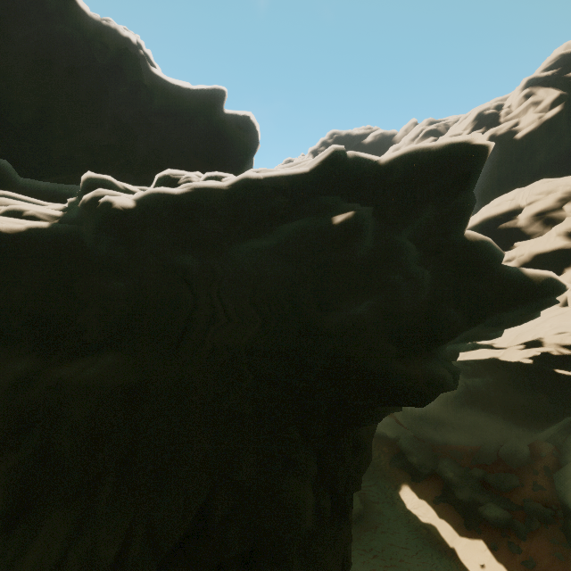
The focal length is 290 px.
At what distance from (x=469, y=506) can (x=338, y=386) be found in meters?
18.2

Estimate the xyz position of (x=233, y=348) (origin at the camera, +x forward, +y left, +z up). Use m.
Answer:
(7.99, 1.46, -1.76)

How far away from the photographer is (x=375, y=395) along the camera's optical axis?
23.1 feet

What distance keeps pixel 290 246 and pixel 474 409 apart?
21.4 meters

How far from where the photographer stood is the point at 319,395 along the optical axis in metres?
7.31

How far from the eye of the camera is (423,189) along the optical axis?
25.2ft

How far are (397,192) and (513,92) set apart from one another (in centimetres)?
6252

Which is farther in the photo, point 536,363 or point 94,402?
point 536,363

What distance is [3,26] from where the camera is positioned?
2542cm

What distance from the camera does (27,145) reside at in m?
26.4

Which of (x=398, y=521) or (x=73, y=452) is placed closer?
(x=73, y=452)

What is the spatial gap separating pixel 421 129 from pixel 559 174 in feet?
118

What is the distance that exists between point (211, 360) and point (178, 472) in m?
2.77

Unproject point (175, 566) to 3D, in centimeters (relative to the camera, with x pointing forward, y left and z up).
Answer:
(612, 236, -604)

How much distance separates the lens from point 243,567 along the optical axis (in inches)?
252

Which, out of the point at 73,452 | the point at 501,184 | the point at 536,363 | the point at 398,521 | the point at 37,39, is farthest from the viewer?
the point at 501,184

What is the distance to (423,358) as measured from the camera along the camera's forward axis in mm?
7469

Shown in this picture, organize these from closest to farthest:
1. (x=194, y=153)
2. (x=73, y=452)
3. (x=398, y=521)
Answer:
(x=73, y=452) < (x=398, y=521) < (x=194, y=153)

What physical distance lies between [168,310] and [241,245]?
141 inches

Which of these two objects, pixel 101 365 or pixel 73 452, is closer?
pixel 73 452

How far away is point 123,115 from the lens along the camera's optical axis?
3136 cm

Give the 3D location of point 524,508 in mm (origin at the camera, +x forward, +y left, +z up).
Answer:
(16500, -13793, -12865)

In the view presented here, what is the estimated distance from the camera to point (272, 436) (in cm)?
736
